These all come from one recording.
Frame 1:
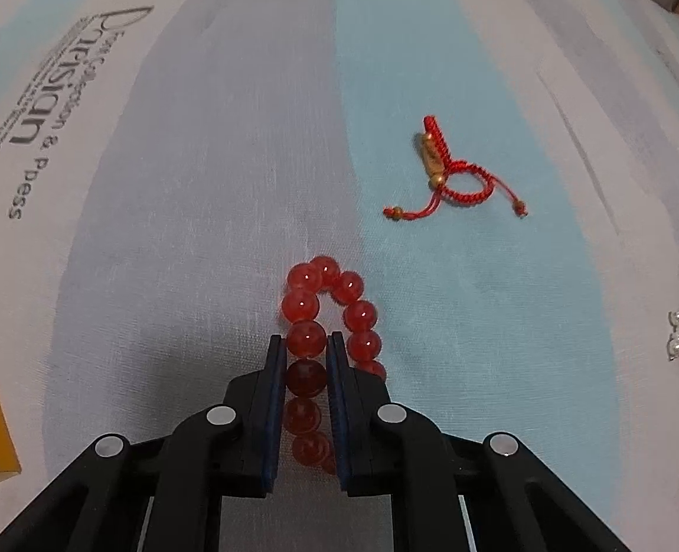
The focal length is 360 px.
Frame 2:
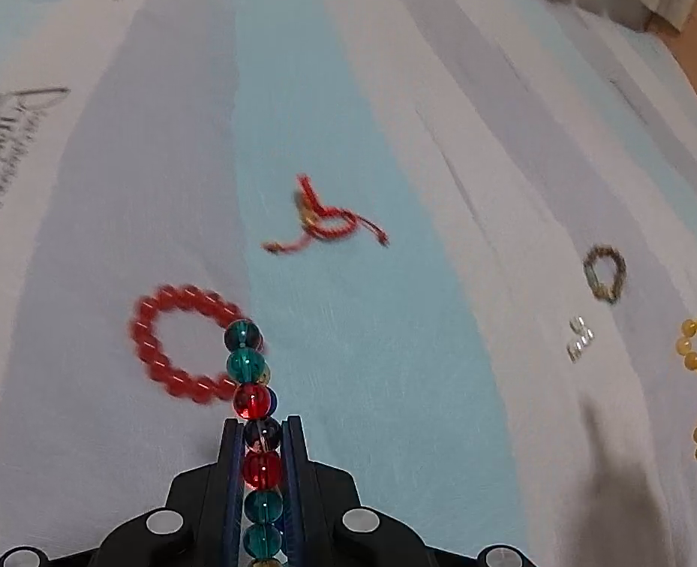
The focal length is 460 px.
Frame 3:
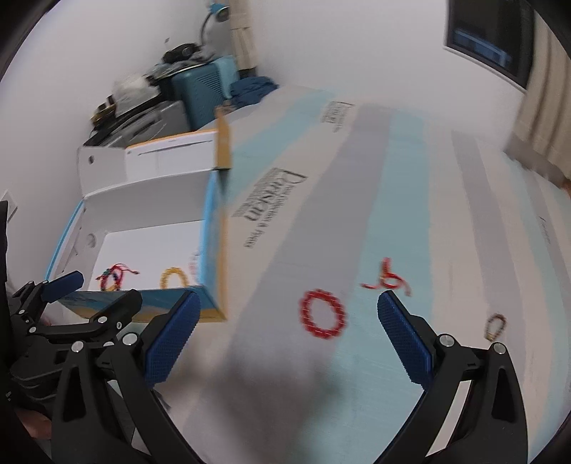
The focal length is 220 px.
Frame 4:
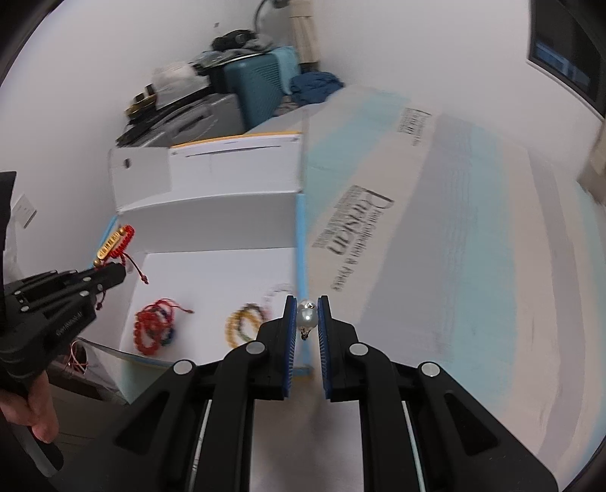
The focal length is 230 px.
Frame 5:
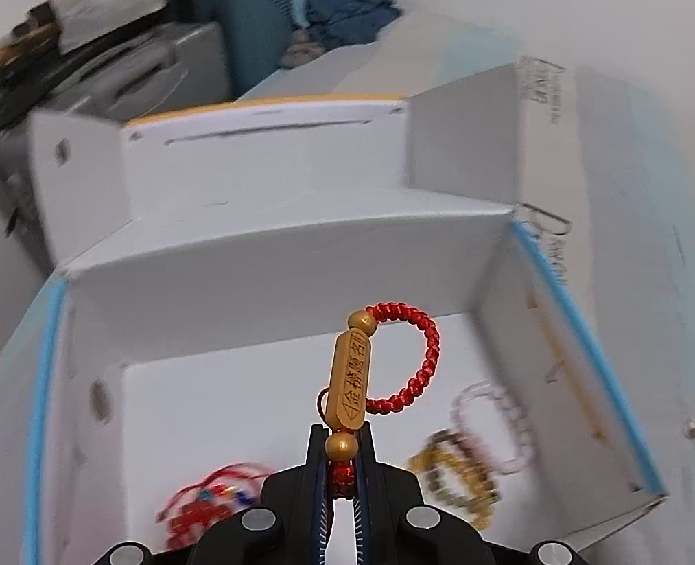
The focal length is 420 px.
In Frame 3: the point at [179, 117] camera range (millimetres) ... 756
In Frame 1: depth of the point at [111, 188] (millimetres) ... 164
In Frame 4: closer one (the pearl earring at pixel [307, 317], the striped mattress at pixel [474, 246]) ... pearl earring
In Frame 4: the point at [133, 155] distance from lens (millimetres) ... 345
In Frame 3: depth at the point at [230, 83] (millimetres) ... 903
